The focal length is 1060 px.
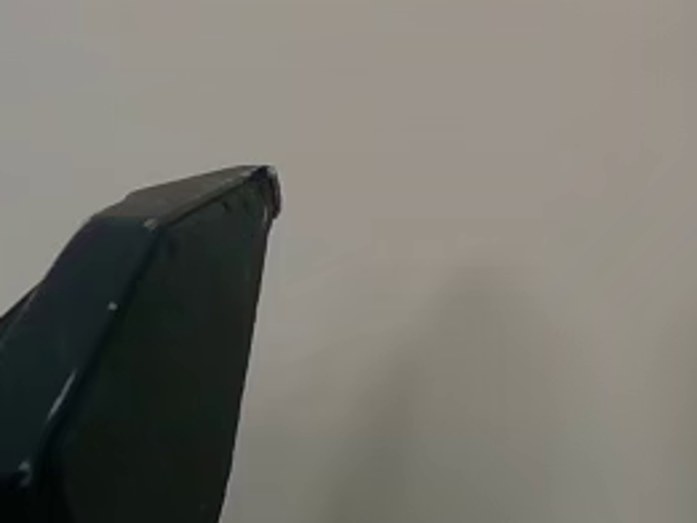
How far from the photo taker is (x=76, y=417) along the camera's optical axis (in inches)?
2.64

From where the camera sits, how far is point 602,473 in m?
0.11

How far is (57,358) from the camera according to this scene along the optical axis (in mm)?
69

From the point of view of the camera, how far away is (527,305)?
129mm

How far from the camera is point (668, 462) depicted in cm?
11.2

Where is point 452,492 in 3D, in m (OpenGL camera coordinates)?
(0.011, -0.024, -0.113)

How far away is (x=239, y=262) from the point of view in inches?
3.75

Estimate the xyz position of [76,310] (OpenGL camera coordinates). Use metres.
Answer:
(-0.017, -0.003, -0.072)

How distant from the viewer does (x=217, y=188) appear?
3.62 inches

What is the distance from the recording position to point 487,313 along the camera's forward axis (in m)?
0.13

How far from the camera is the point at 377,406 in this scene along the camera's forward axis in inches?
4.73
